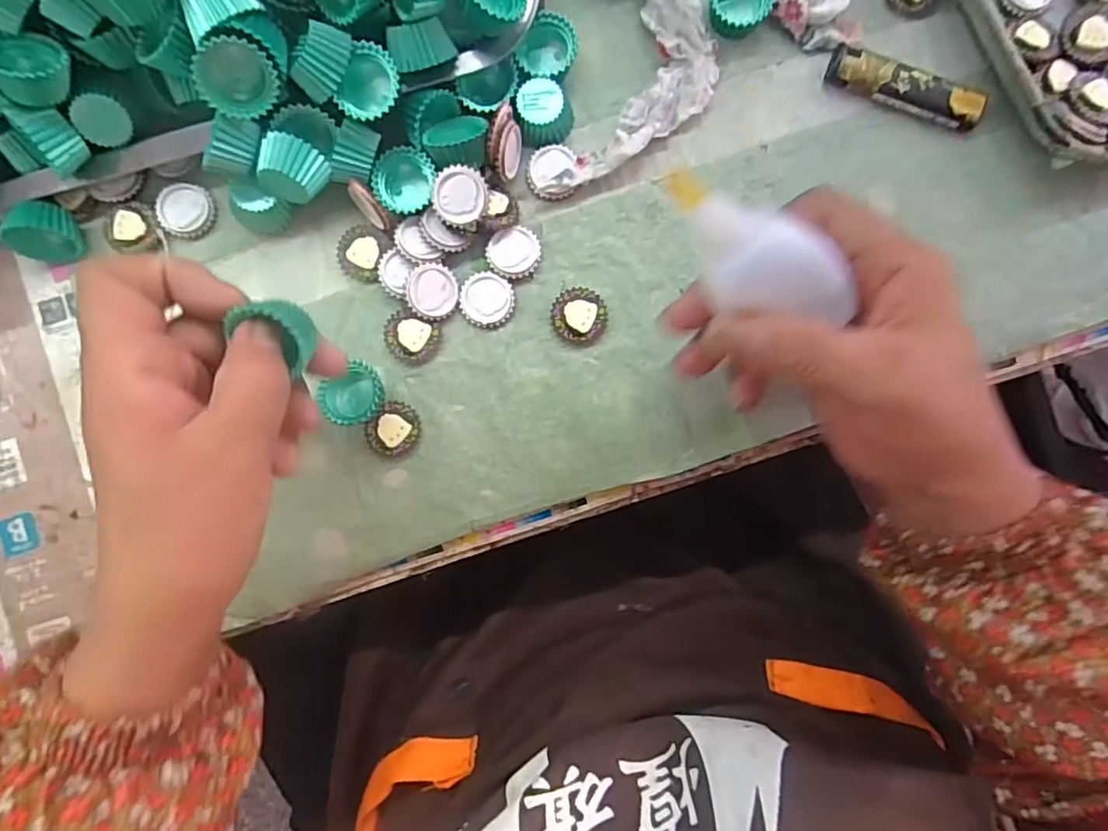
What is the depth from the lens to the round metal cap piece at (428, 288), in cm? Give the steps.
Opposite edges: (432, 262), (432, 321)
Real size across the view ~ 3.0 cm
Size in pixels = 321 - 262 = 59 px
Focal length ~ 600 px
Distance from the camera = focal length * real size / size in pixels = 600 * 3.0 / 59 = 30.5 cm
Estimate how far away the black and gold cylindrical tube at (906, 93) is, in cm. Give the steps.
Opposite edges: (829, 60), (981, 116)
Real size across the view ~ 8.3 cm
Size in pixels = sqrt((981 - 829)**2 + (116 - 60)**2) = 162 px
Distance from the camera = focal length * real size / size in pixels = 600 * 8.3 / 162 = 30.7 cm
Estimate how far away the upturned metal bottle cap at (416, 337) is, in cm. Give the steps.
Opposite edges: (385, 326), (438, 350)
Real size across the view ~ 3.0 cm
Size in pixels = sqrt((438 - 385)**2 + (350 - 326)**2) = 58 px
Distance from the camera = focal length * real size / size in pixels = 600 * 3.0 / 58 = 31.0 cm
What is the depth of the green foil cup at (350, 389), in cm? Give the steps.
Opposite edges: (323, 417), (380, 376)
Real size across the view ~ 3.5 cm
Size in pixels = sqrt((380 - 323)**2 + (417 - 376)**2) = 70 px
Distance from the camera = focal length * real size / size in pixels = 600 * 3.5 / 70 = 30.0 cm
